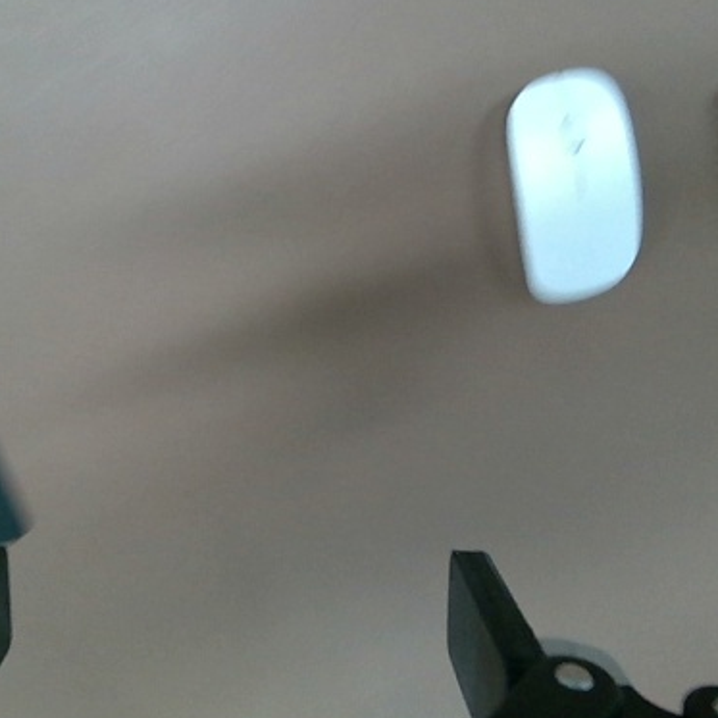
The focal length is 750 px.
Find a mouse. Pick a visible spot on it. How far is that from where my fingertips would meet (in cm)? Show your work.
Where the fingertips would meet: pixel (230, 567), depth ≈ 16.4 cm
Mouse: pixel (572, 153), depth ≈ 36.3 cm
Ahead = object depth - fingertip depth = 36.3 - 16.4 = 19.9 cm
Right of the fingertips ≈ 15.5 cm
Down from the fingertips ≈ -12.7 cm
Distance = sqrt(ahead^2 + right^2 + down^2) = sqrt(19.9^2 + 15.5^2 + (-12.7)^2) = 28.2 cm
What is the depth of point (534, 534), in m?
0.443
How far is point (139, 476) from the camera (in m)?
0.420
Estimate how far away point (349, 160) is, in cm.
37.5
